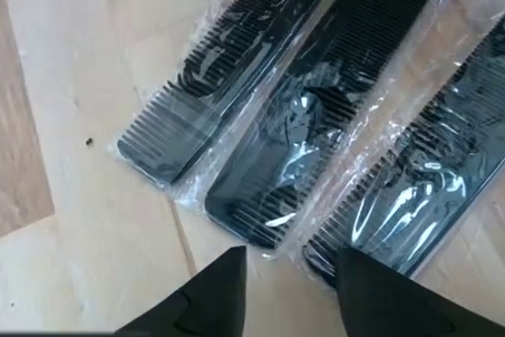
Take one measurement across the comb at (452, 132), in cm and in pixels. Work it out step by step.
Actual span ≈ 3.0 cm
Endpoints: (423, 108), (497, 170)
Apparent span = √((497 − 423)² + (170 − 108)²) = 97 px
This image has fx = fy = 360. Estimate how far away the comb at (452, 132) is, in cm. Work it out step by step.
Depth = focal length × actual span / apparent span = 360 × 3.0 / 97 = 11.1 cm
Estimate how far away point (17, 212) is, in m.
0.134
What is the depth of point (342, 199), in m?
0.116
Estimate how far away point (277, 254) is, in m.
0.116
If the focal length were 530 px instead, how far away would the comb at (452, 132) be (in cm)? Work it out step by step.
Depth = focal length × actual span / apparent span = 530 × 3.0 / 97 = 16.4 cm
